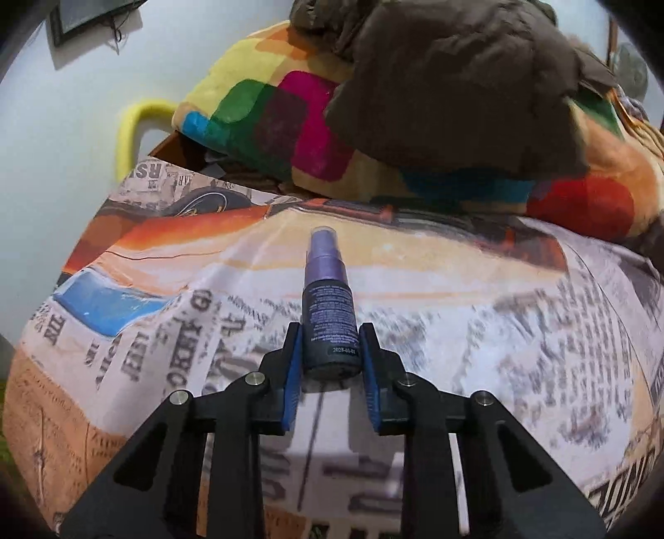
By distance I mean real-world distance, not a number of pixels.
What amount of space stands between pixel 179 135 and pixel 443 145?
42.0 centimetres

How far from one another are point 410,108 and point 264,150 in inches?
9.24

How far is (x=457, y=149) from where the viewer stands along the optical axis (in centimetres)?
13.1

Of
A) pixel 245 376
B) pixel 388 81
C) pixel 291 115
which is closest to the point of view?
pixel 245 376

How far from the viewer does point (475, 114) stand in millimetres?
105

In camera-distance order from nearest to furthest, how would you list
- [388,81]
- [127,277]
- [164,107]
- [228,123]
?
[388,81] < [127,277] < [228,123] < [164,107]

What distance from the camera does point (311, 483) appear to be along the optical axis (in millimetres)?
83

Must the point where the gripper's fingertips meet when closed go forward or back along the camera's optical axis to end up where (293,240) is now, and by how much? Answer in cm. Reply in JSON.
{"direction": "forward", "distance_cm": 3.0}

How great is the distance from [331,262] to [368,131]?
99 mm

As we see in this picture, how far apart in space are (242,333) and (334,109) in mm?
164

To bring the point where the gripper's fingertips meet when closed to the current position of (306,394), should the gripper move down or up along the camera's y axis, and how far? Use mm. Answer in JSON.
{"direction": "down", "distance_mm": 25}

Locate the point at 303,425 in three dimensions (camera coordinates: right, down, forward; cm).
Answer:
(-1.3, 7.2, 10.0)

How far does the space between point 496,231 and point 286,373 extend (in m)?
0.154

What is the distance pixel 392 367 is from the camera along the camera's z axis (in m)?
0.085

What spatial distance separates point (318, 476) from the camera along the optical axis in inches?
3.35

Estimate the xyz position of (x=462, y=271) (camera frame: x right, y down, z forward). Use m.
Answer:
(0.075, 0.002, 0.134)

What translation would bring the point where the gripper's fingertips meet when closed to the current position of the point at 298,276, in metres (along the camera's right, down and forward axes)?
(-0.019, -0.030, 0.014)

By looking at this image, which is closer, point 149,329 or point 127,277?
point 149,329

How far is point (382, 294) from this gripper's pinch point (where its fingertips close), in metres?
0.034

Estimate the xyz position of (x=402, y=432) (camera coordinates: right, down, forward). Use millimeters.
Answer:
(21, 51, 65)

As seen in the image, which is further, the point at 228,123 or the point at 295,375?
the point at 228,123

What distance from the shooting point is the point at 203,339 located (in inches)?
5.00

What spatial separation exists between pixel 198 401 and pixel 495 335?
13.6 centimetres

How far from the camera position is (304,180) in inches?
11.78

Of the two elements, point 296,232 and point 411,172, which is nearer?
point 296,232

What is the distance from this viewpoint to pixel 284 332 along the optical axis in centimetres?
12.7

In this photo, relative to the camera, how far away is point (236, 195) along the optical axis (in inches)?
12.63
